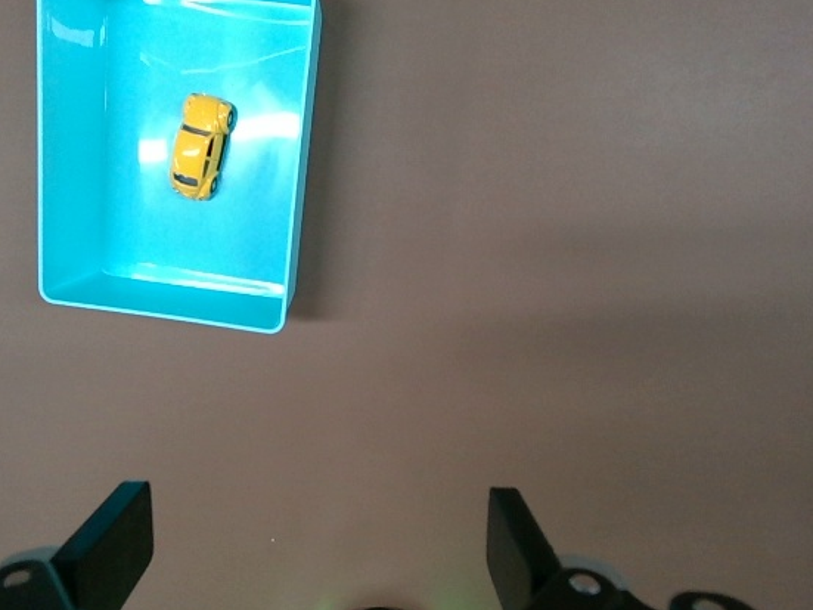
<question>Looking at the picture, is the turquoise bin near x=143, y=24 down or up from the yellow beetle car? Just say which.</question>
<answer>up</answer>
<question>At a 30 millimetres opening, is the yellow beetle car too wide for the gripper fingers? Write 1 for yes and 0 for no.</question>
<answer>1</answer>
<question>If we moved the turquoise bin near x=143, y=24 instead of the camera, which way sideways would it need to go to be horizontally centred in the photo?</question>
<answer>right</answer>
